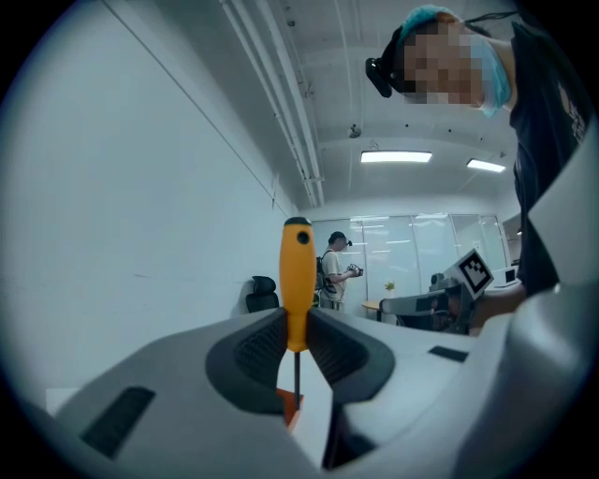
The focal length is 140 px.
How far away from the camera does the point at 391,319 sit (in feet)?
6.83

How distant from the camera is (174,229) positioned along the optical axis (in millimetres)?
602

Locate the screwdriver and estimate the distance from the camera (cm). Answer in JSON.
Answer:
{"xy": [297, 280], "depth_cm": 10.4}

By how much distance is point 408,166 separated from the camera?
267.6 centimetres

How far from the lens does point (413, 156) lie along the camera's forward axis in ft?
5.43

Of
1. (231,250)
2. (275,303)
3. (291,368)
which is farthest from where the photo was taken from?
(275,303)

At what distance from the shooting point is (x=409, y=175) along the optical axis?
2720 millimetres

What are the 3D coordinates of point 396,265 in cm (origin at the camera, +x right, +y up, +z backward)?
(191.9, -49.2, -239.6)

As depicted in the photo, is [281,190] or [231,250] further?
[281,190]

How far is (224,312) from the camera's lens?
2.904 ft

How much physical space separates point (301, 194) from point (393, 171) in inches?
91.72

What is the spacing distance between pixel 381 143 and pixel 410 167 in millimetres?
1287

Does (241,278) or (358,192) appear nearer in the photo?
(241,278)

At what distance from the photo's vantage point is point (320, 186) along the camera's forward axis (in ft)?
8.04

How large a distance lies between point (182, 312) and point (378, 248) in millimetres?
2998

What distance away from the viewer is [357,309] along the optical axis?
237.8 cm

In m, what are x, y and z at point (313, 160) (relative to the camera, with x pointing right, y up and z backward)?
(0.224, 1.148, -1.870)

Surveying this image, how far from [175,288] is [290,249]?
81.6 centimetres
